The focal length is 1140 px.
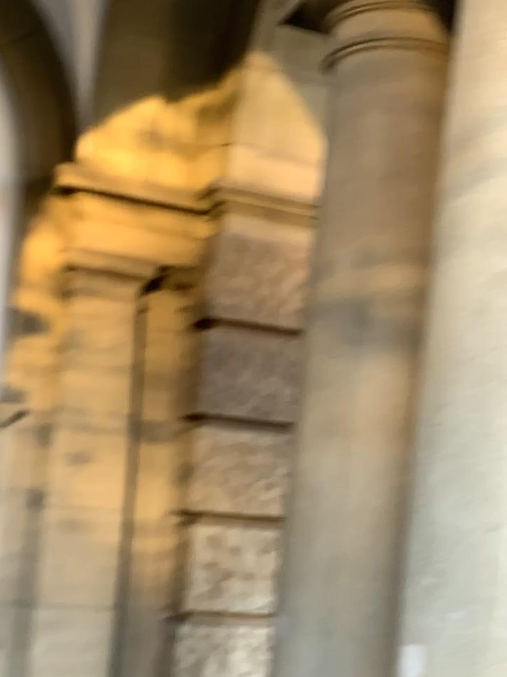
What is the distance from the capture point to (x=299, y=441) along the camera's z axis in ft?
9.00

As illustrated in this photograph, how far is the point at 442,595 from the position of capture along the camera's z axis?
79.4 inches

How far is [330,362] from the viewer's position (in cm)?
271

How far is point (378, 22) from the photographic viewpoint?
9.26 feet

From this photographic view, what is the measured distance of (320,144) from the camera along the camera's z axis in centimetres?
288

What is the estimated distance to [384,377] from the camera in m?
2.63

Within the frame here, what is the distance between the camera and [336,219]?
279 centimetres

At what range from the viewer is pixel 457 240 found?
2137 mm

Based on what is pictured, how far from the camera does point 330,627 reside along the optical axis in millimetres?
2554
